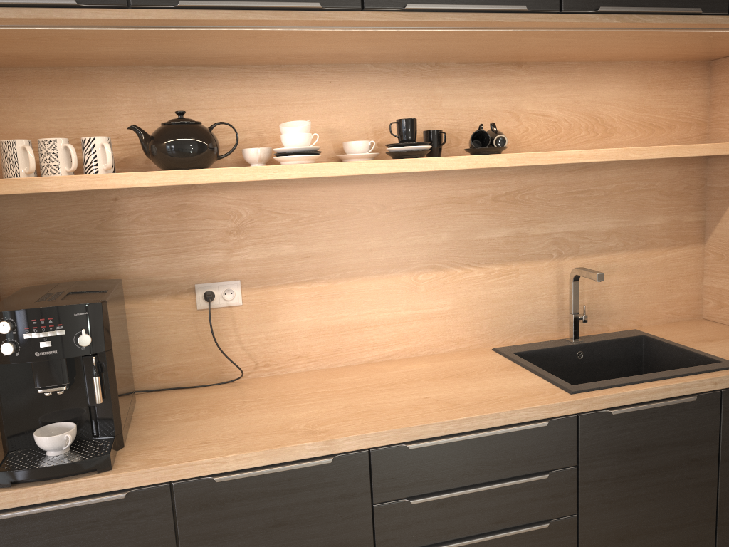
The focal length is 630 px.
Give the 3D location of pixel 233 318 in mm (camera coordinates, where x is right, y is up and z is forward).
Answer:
(-438, -151, 2104)

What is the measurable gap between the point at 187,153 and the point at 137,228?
1.20ft

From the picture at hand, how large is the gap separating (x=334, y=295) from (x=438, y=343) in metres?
0.44

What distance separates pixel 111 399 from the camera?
1.60 m

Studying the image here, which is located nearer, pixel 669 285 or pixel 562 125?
pixel 562 125

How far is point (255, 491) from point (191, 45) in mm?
1167

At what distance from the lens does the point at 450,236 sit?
7.44 feet

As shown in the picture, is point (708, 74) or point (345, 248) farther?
point (708, 74)

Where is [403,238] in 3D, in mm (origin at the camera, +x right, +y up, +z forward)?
(137, 121, 2221)

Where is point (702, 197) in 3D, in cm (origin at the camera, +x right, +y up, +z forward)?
(135, 30, 253)

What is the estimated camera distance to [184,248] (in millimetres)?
2033

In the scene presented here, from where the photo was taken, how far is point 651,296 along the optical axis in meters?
2.53

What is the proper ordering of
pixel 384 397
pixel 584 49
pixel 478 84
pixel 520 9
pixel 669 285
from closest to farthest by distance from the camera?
pixel 520 9
pixel 384 397
pixel 584 49
pixel 478 84
pixel 669 285

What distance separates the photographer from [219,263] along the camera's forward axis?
2.07 meters

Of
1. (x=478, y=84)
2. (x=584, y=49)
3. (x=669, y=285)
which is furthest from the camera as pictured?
(x=669, y=285)

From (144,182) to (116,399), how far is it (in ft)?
1.92

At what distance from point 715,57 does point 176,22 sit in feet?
6.57

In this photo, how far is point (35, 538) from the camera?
1464mm

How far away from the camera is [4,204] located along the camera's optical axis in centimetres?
188

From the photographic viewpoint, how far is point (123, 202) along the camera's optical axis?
197 centimetres

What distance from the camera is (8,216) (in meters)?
1.89

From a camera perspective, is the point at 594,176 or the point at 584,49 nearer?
the point at 584,49

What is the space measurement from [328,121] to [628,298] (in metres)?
1.37
